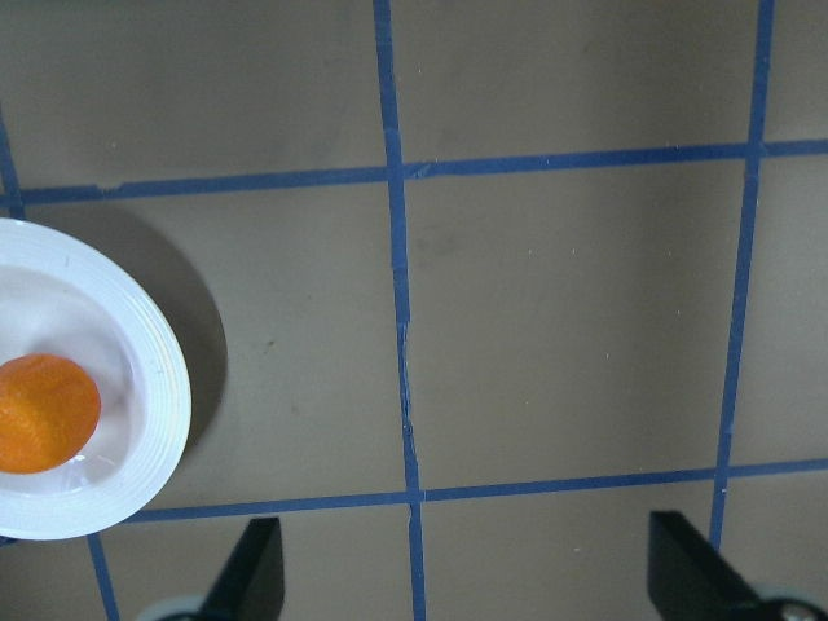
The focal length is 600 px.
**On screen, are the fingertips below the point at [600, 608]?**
No.

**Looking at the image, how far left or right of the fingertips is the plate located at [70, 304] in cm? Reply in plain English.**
Looks like 23.9 cm to the left.

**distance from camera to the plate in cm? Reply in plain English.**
About 39.2 cm from the camera.

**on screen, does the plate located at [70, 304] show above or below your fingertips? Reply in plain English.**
The plate located at [70, 304] appears above the fingertips in the photo.

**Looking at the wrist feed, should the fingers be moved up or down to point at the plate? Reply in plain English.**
In the picture, up.

